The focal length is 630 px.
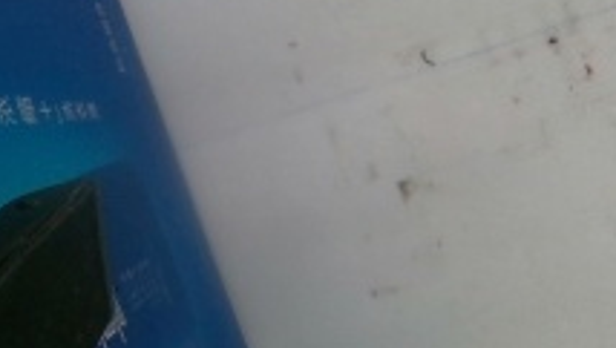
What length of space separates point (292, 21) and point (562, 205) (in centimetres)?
12.4

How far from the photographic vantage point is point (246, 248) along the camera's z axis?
24.8cm

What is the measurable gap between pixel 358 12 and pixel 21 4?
118 mm

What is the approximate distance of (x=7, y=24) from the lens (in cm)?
15.1

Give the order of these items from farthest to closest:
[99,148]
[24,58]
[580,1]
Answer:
[580,1] → [99,148] → [24,58]

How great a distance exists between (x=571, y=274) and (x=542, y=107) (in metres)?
0.065

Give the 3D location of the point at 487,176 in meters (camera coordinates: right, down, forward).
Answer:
(0.068, 0.001, 0.235)

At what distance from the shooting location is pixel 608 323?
0.779ft

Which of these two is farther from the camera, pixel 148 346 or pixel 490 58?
pixel 490 58

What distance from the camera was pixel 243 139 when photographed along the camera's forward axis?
243mm

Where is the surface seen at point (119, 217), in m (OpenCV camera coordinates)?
(-0.052, 0.012, 0.175)

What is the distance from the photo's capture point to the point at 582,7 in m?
0.224

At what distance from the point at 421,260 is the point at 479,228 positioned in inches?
0.99

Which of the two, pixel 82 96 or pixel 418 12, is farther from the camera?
pixel 418 12

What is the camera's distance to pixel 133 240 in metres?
0.180

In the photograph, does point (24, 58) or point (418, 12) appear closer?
point (24, 58)

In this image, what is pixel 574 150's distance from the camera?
0.231 metres

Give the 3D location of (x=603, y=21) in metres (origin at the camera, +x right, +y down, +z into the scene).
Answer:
(0.108, -0.056, 0.224)

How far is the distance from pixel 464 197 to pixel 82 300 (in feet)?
0.570

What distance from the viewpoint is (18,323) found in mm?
72

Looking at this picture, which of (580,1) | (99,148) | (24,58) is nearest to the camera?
(24,58)

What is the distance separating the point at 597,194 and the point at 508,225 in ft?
0.115

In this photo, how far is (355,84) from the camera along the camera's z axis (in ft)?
0.774
